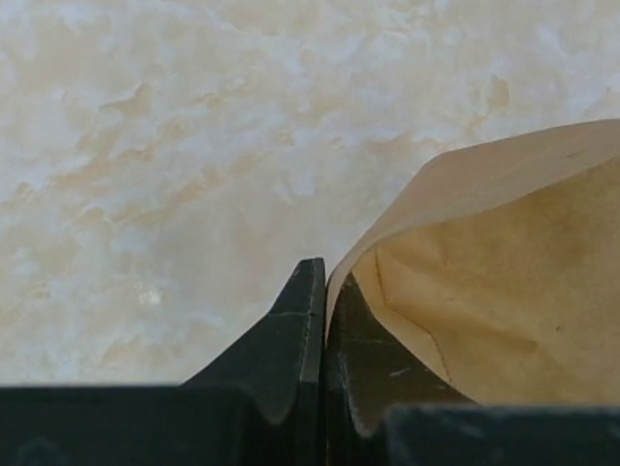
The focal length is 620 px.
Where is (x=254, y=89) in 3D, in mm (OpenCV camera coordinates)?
(-31, -79, 339)

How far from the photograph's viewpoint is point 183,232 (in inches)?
12.84

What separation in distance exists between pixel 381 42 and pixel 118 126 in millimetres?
156

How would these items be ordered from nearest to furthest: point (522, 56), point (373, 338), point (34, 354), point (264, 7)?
point (373, 338), point (34, 354), point (264, 7), point (522, 56)

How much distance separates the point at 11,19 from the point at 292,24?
0.485 ft

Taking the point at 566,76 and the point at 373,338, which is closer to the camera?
the point at 373,338

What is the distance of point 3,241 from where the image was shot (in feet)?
1.01

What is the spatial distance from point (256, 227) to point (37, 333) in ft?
0.40

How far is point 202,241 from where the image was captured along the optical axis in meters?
0.33

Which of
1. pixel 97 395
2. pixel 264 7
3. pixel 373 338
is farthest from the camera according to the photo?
pixel 264 7

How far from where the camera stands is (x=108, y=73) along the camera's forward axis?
0.32m

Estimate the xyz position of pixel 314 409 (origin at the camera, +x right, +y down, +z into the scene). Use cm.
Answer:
(0.1, 2.1, 7.5)

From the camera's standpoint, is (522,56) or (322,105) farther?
(522,56)

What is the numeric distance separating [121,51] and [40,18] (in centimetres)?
4.4

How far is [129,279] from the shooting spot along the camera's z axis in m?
0.32

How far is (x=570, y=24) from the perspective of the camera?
1.256ft

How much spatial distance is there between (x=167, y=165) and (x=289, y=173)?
0.07 meters

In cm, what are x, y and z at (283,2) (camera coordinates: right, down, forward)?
(-1.5, -13.1, 34.6)

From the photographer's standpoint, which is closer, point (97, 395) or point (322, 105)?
point (97, 395)

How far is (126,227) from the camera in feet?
1.05

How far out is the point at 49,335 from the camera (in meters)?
0.31

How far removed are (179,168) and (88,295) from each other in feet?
0.26

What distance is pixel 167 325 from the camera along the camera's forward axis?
0.32 meters
